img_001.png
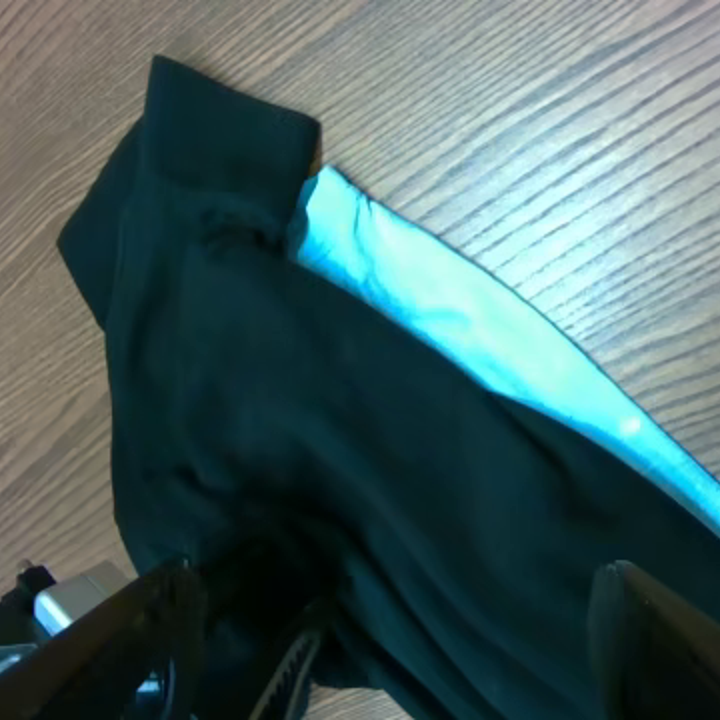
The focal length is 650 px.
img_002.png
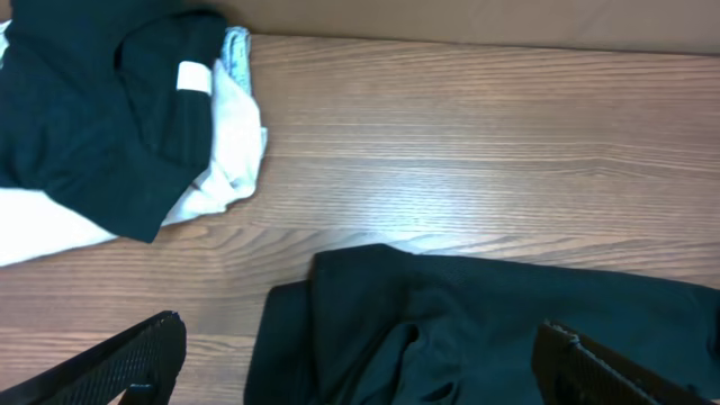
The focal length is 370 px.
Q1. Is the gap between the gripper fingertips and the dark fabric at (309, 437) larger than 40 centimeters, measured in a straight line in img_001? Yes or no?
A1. no

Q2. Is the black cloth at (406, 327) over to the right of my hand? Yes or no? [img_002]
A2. yes

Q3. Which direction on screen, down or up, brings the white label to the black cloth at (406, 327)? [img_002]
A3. down

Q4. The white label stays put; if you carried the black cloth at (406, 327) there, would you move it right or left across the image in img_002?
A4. left

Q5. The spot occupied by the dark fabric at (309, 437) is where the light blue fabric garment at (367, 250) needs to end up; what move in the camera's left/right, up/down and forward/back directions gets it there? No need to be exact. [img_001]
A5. 3 centimeters to the left, 10 centimeters down, 0 centimeters forward

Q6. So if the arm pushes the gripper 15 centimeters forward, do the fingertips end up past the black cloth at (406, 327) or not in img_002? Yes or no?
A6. no

